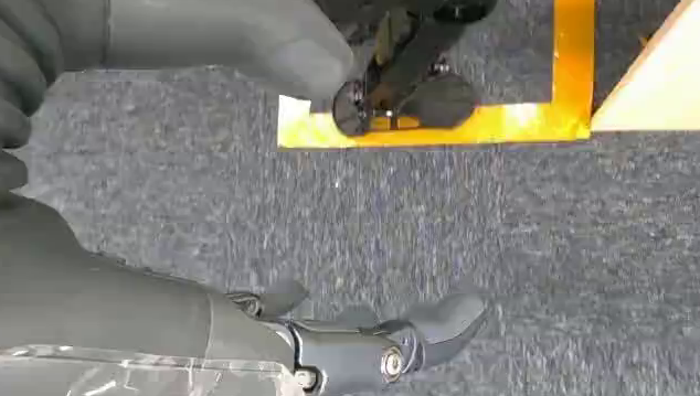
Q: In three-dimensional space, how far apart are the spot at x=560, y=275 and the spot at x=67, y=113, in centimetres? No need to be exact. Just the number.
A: 100
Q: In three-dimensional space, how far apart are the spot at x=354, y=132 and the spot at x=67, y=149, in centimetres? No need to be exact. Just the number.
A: 62
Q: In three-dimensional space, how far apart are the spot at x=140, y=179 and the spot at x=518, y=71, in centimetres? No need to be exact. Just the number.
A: 73
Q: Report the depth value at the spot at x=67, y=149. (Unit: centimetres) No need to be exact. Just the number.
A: 99
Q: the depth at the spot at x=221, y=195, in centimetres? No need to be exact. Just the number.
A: 90
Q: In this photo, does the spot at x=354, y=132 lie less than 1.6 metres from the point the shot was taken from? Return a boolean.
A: True
